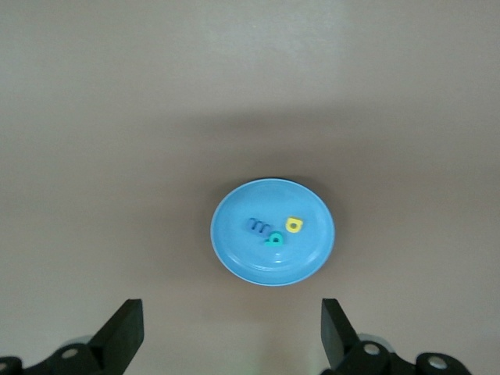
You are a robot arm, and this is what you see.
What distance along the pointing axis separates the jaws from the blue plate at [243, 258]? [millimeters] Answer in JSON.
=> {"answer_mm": 354}
